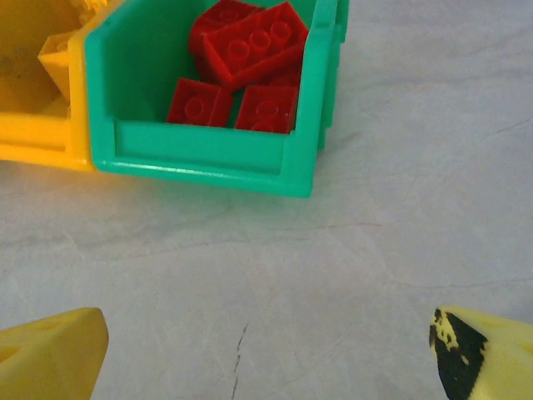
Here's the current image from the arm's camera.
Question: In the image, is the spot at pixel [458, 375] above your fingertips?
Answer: No.

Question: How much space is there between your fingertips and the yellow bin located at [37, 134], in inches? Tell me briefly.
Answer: Around 7.0 inches to the yellow bin located at [37, 134].

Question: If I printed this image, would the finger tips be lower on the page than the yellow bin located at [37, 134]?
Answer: Yes.

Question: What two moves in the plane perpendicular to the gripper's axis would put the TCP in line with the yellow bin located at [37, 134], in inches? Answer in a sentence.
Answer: To line the gripper up with the yellow bin located at [37, 134] in its own frame, it should move 5.2 inches left and 1.0 inches up.

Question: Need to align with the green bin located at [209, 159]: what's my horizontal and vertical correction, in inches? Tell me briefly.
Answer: 1.1 inches left and 0.7 inches up, roughly.

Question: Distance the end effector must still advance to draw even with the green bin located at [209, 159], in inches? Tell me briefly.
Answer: Still 3.5 inches.

